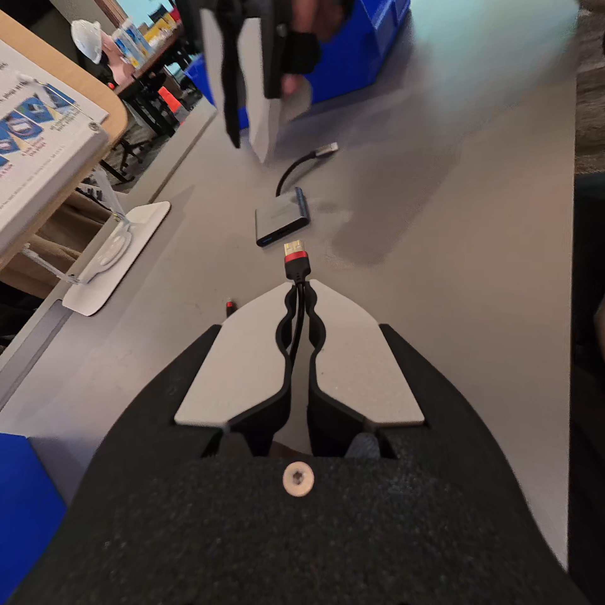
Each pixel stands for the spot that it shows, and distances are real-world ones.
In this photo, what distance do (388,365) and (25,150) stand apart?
1.505 ft

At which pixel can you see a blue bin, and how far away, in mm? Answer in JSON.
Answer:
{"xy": [353, 49], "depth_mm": 288}

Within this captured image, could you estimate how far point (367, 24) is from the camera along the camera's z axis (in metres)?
0.263

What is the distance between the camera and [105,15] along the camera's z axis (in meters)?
4.235

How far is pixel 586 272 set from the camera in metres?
0.244

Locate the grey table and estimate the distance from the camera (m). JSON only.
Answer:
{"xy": [425, 327], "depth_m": 0.152}

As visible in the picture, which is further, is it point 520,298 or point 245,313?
point 520,298

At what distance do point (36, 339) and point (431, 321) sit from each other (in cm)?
60.7

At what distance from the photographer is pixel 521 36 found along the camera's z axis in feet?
0.765

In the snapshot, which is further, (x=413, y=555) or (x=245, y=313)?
(x=245, y=313)

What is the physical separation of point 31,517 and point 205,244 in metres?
0.277

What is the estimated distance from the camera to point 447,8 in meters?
0.320

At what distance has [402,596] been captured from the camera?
0.037m

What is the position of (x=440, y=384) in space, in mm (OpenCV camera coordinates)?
(39, 23, 72)

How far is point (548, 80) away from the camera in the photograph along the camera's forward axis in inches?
7.70

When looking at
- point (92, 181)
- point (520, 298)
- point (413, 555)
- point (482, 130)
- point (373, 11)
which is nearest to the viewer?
point (413, 555)

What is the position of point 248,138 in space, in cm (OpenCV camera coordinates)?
(-9.1, -27.4, 42.4)

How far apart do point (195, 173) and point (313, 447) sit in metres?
0.487

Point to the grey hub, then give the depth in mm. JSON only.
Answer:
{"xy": [281, 220], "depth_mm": 254}

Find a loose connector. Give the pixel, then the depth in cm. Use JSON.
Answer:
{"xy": [325, 151], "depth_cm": 28.3}

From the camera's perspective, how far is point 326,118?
1.081ft
